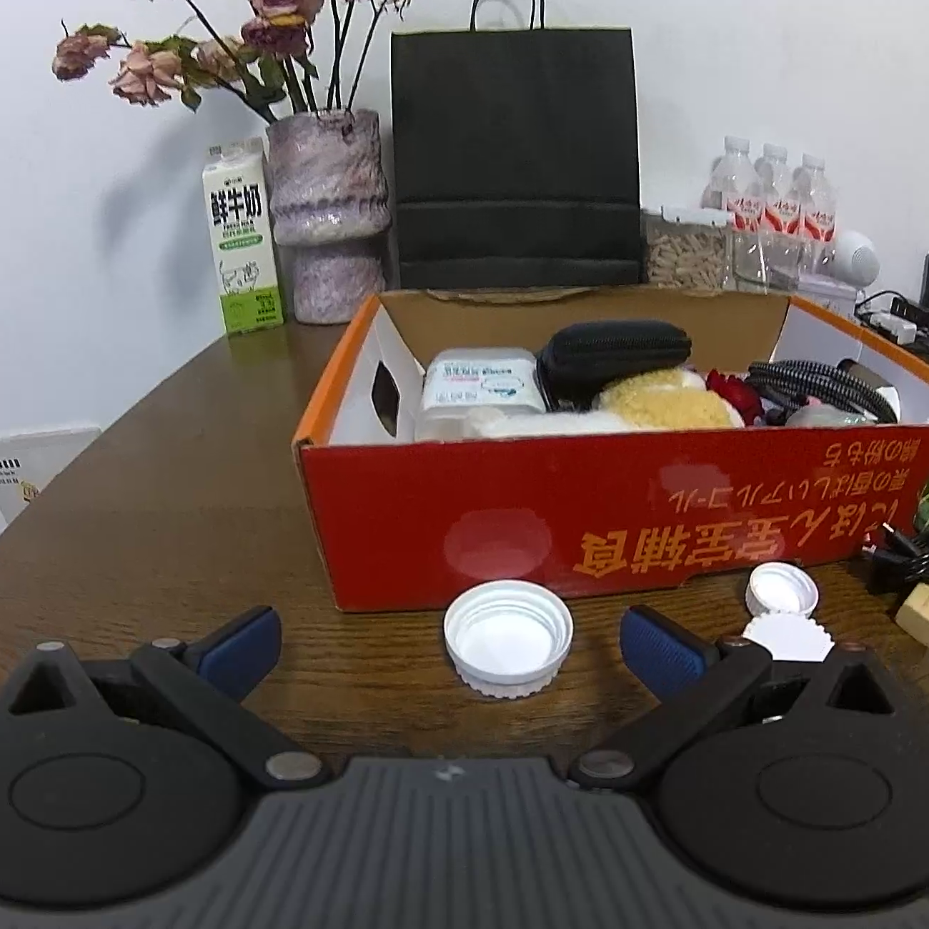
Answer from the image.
from the camera's view, the milk carton located at (239, 236) is, relative to the white lid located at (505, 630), on the left.
Horizontal move in the image needed to bring the milk carton located at (239, 236) to the orange-edged box located at (414, 524): right.
toward the milk carton located at (239, 236), the camera-relative depth direction for the white lid: farther
